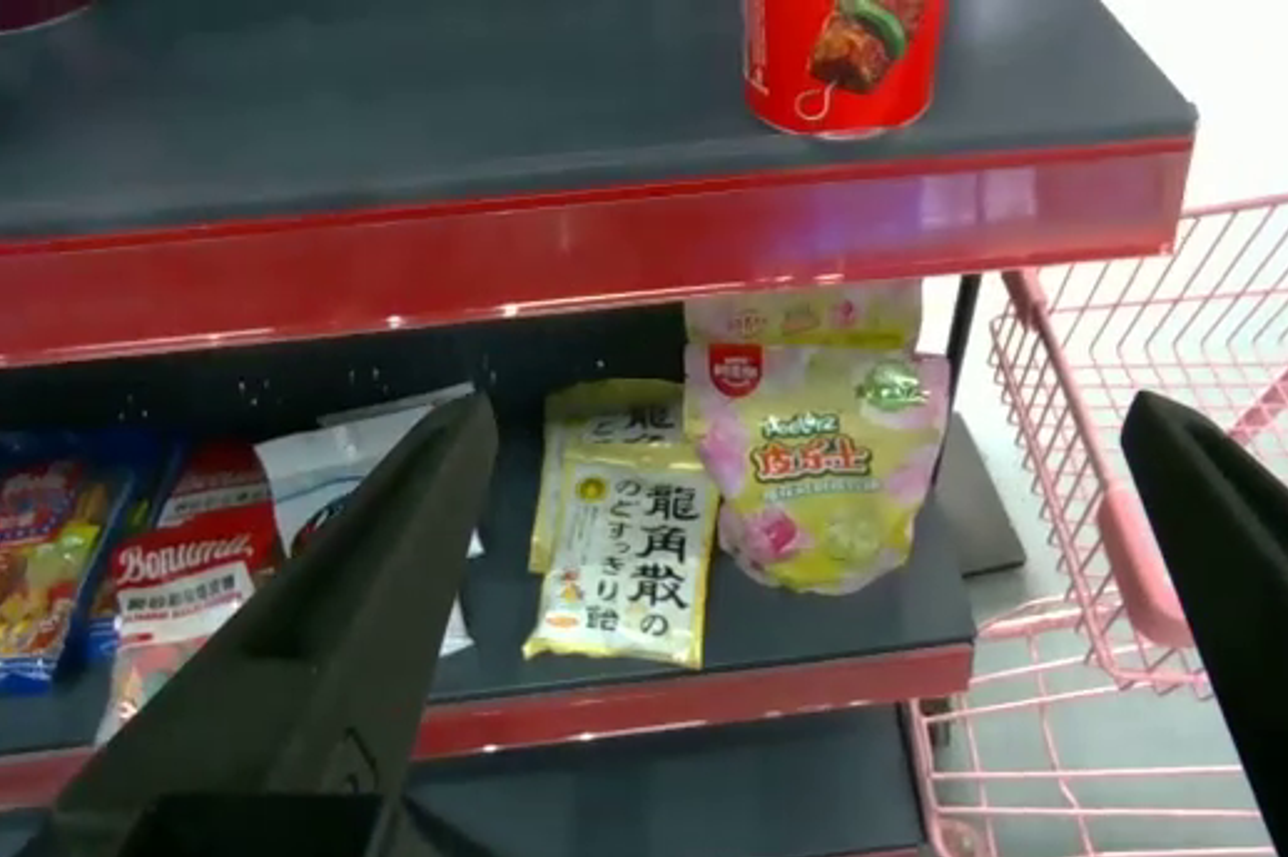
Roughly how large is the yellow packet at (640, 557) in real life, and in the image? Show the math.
True size ≈ 11.9 cm
Opposite edges: (556, 549), (709, 564)
Size in the image = √((709 − 556)² + (564 − 549)²) = 154 px
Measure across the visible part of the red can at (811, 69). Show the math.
True size ≈ 6.2 cm
Opposite edges: (746, 69), (932, 69)
Size in the image = 932 − 746 = 186 px
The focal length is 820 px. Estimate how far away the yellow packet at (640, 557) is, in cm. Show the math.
Distance from the camera = focal length × true size / size in the image = 820 × 11.9 / 154 = 63.4 cm
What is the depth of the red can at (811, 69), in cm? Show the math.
Distance from the camera = focal length × true size / size in the image = 820 × 6.2 / 186 = 27.3 cm
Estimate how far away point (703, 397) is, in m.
0.545
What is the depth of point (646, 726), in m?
0.614
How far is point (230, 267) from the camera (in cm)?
27.2
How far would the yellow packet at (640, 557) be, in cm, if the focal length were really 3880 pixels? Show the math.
Distance from the camera = focal length × true size / size in the image = 3880 × 11.9 / 154 = 299.8 cm
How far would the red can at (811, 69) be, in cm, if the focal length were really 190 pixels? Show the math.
Distance from the camera = focal length × true size / size in the image = 190 × 6.2 / 186 = 6.3 cm
